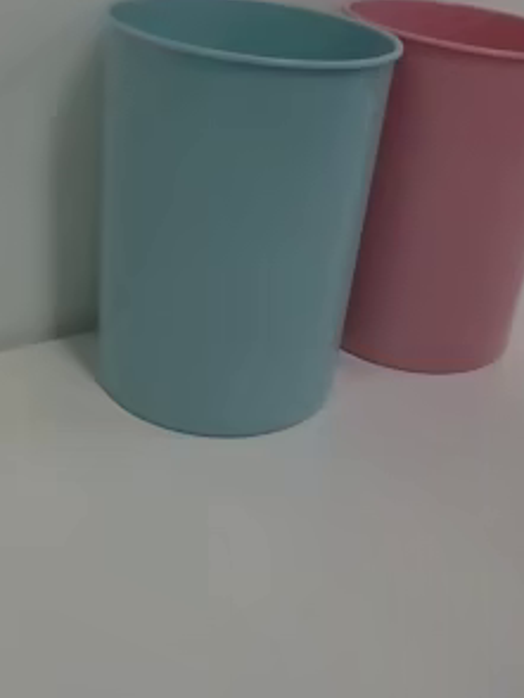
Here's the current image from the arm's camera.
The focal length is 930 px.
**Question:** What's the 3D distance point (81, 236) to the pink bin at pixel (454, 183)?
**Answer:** approx. 24.2 cm

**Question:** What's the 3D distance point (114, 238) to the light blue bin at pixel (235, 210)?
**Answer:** approx. 8.4 cm

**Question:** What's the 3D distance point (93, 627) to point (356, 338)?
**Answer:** approx. 29.2 cm

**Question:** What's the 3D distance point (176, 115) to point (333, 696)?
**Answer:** approx. 28.0 cm

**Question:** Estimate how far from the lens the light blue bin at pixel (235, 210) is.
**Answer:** approx. 48.5 cm

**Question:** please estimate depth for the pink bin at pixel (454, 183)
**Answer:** approx. 57.2 cm

